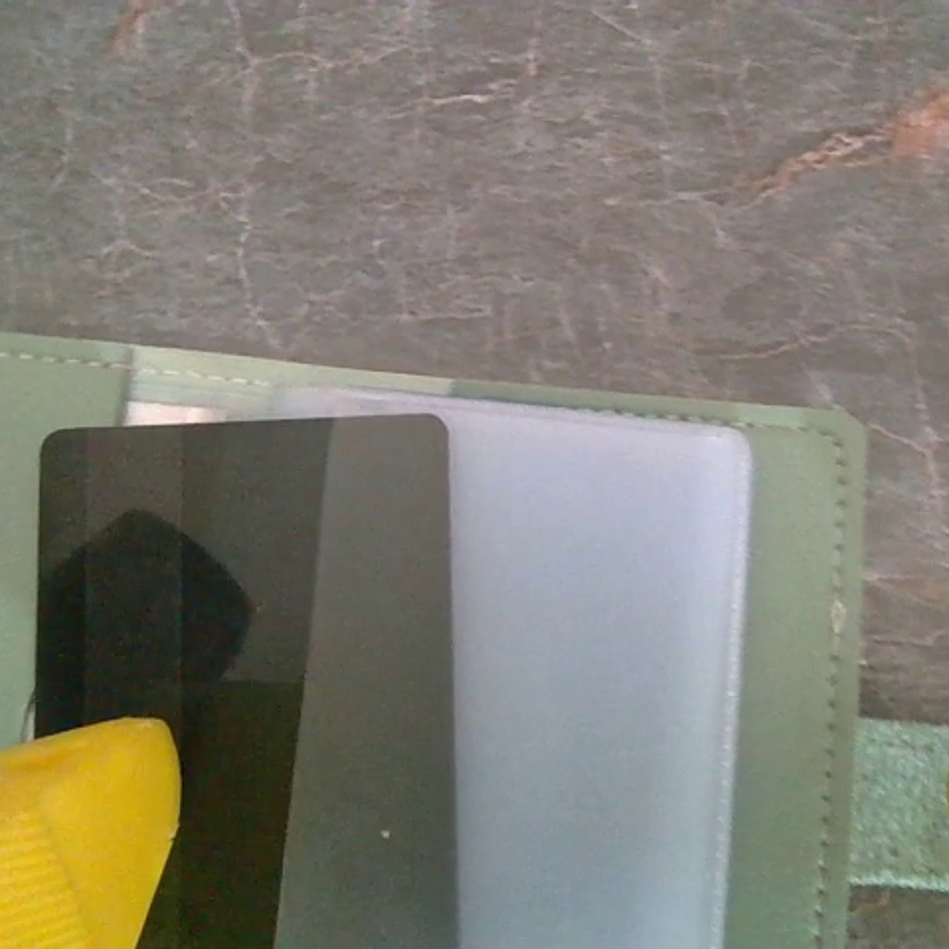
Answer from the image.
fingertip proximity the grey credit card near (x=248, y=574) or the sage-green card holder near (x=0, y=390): grey credit card
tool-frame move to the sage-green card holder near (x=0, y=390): left: 80 mm, up: 35 mm and forward: 34 mm
